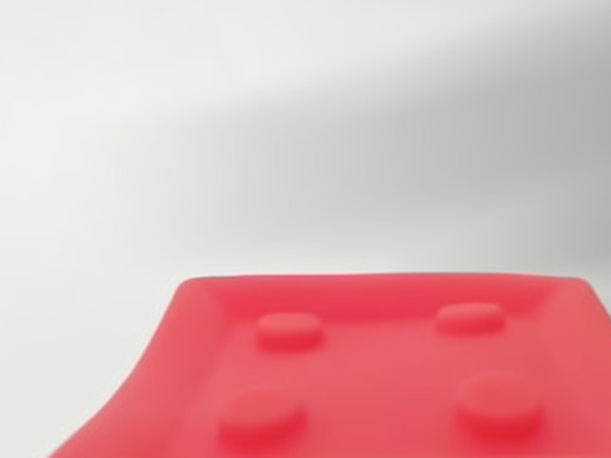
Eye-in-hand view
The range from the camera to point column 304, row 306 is 100mm.
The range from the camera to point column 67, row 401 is 266mm.
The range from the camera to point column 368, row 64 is 232mm.
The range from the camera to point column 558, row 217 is 235mm.
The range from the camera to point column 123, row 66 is 240mm.
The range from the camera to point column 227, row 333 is 95mm.
